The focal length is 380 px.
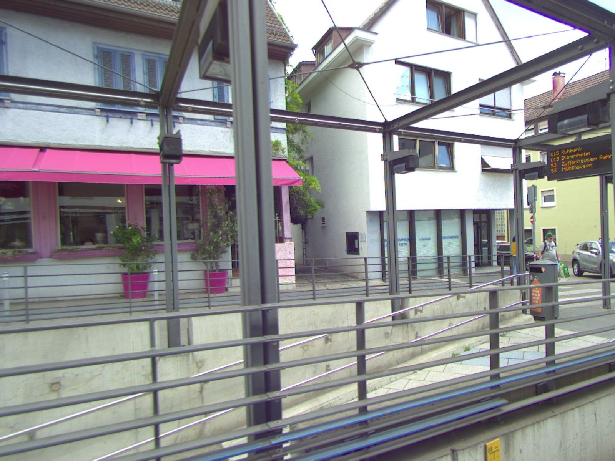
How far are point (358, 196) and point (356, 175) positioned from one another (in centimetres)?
75

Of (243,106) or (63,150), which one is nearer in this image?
(243,106)

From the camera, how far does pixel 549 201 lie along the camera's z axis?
2733 cm

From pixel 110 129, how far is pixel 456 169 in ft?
40.3

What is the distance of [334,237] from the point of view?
15.8 meters

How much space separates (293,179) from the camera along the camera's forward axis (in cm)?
1087

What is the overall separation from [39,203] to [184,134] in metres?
3.85

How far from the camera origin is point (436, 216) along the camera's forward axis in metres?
15.1

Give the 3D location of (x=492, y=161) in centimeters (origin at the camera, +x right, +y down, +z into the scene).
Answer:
(795, -286, 1574)

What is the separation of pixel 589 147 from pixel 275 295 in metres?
7.39

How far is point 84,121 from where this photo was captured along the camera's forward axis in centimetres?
1000

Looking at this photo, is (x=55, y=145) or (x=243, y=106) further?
(x=55, y=145)

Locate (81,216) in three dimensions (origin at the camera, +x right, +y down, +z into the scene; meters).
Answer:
(-7.43, -0.46, 13.08)

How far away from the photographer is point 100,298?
31.7 feet

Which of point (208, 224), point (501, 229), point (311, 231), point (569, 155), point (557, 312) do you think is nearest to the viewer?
point (569, 155)

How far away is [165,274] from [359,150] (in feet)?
35.2

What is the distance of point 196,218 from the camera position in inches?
471

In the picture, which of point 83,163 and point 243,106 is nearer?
point 243,106

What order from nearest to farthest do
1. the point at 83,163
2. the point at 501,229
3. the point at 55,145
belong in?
1. the point at 83,163
2. the point at 55,145
3. the point at 501,229

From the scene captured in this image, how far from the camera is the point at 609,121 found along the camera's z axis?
110 inches

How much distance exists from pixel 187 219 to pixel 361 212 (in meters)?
6.05

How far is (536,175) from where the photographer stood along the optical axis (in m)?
6.36

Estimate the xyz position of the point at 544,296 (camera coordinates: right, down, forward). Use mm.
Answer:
(4290, 1151, 6561)
